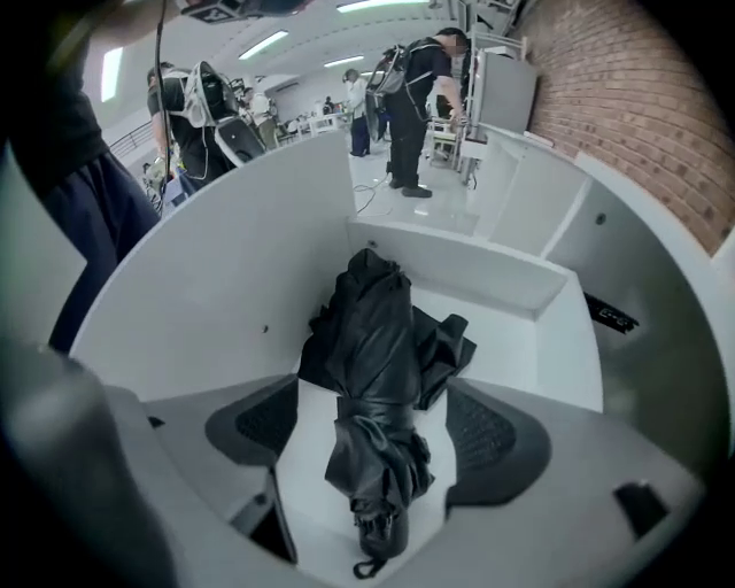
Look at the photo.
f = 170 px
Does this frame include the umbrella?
Yep
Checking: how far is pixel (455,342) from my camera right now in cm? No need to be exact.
The depth is 17 cm.
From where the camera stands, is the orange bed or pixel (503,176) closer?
This photo doesn't show any orange bed.
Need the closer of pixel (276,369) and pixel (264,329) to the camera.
The nearer one is pixel (264,329).
